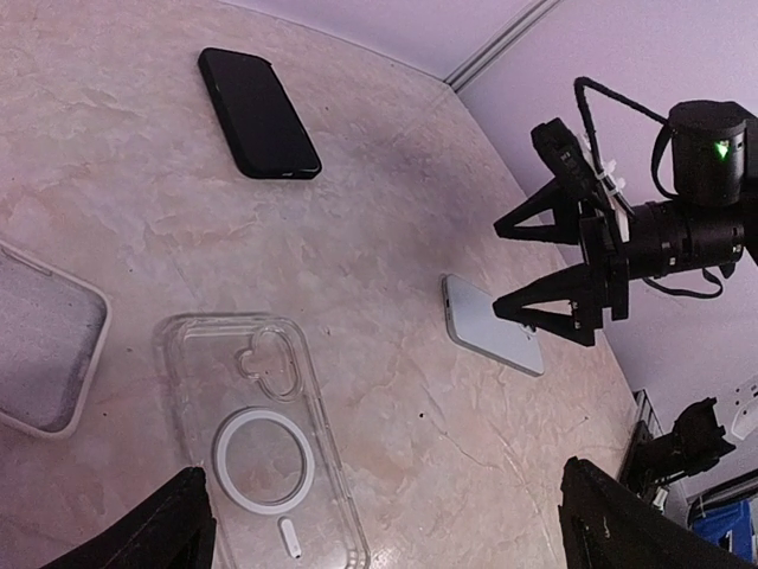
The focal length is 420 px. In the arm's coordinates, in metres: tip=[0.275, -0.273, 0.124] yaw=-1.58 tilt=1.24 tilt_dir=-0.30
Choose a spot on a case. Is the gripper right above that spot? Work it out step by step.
Case: pixel (230, 364)
Going straight down, the gripper lands at: (226, 519)
Gap right in the image ≈ -0.010 m
Gap up in the image ≈ 0.080 m
Image right, in the arm's axes = (cos(yaw), sin(yaw)) = (cos(-1.58), sin(-1.58)) = (-0.009, -1.000)
Image up, in the arm's axes = (-sin(yaw), cos(yaw)) = (1.000, -0.009)
Move = gap right × image right + gap up × image up = -0.010 × (-0.009, -1.000) + 0.080 × (1.000, -0.009) = (0.080, 0.009) m
Target = tip + move = (0.275, -0.273) + (0.080, 0.009) = (0.355, -0.264) m
Length of the move = √(0.080² + 0.009²) = 0.081 m
Lined up (within 0.02 m)? 0.081 ≥ 0.02, so no
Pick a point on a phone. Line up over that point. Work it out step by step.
Phone: pixel (264, 130)
Going straight down, the gripper lands at: (226, 519)
Gap right in the image ≈ -0.033 m (as if seen from straight overhead; perspective puts the point's pixel right of the landing spot)
Gap up in the image ≈ 0.266 m
Image right, in the arm's axes = (cos(yaw), sin(yaw)) = (cos(-1.58), sin(-1.58)) = (-0.009, -1.000)
Image up, in the arm's axes = (-sin(yaw), cos(yaw)) = (1.000, -0.009)
Move = gap right × image right + gap up × image up = -0.033 × (-0.009, -1.000) + 0.266 × (1.000, -0.009) = (0.266, 0.031) m
Target = tip + move = (0.275, -0.273) + (0.266, 0.031) = (0.541, -0.242) m
Length of the move = √(0.266² + 0.031²) = 0.268 m
Lined up already (within 0.02 m)? 0.268 ≥ 0.02, so no
